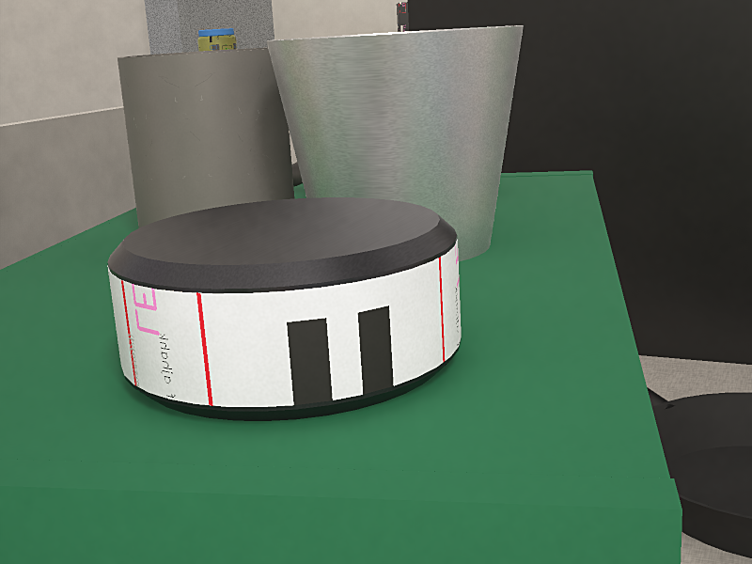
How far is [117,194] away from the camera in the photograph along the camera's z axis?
1111mm

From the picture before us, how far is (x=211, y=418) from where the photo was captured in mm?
207

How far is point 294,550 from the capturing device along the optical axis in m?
0.172

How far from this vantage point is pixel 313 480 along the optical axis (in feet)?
0.571

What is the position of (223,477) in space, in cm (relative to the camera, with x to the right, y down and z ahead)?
(-2.9, 3.7, 17.7)

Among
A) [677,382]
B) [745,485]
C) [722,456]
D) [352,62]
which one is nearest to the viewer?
[352,62]

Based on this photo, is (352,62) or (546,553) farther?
(352,62)

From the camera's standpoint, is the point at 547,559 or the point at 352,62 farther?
the point at 352,62

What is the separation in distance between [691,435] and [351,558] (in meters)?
0.743

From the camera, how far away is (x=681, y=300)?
3.490ft

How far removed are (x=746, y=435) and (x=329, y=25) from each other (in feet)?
10.359

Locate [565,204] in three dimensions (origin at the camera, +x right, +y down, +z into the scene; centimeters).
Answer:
(8.4, -3.5, 41.9)

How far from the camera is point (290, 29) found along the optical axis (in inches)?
147.28

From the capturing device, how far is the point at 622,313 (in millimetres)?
262

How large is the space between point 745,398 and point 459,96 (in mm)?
659

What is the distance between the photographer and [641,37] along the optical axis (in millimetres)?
1008

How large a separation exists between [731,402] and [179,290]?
0.767 metres

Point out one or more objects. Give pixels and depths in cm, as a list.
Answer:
- can [287,306]: 19.2 cm
